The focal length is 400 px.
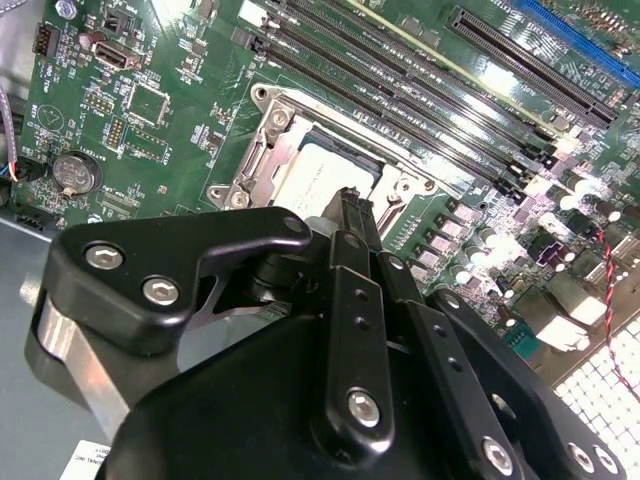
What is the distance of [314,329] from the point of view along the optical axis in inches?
3.47

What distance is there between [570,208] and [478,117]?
0.246ft

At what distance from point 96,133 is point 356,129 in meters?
0.126

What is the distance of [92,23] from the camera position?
0.168m

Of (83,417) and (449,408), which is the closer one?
(449,408)

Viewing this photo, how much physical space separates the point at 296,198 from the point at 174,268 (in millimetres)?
122

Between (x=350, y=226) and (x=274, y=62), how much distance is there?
0.086m

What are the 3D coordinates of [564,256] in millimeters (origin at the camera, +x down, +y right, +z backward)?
(10, 130, -208)

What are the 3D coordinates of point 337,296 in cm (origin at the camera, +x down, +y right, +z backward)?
(1.4, 0.4, -9.1)

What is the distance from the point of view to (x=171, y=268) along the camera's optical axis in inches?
3.12

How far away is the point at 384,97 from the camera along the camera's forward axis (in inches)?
7.05

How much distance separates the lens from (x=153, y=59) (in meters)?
0.175

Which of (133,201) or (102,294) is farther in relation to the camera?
(133,201)

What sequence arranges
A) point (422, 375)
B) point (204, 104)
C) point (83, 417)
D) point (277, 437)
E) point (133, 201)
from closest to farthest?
point (277, 437) < point (422, 375) < point (83, 417) < point (204, 104) < point (133, 201)

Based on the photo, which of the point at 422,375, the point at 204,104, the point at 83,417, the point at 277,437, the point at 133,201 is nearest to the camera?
the point at 277,437

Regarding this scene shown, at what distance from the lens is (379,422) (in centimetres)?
6.4

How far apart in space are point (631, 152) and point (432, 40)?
0.382ft

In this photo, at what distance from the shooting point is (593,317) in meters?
0.205

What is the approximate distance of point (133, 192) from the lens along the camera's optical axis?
205 millimetres

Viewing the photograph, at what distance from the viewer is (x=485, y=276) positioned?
22.7 cm

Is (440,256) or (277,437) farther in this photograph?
(440,256)

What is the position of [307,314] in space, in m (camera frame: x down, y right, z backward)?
(0.020, -0.003, -0.100)

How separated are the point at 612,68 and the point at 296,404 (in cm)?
19.2
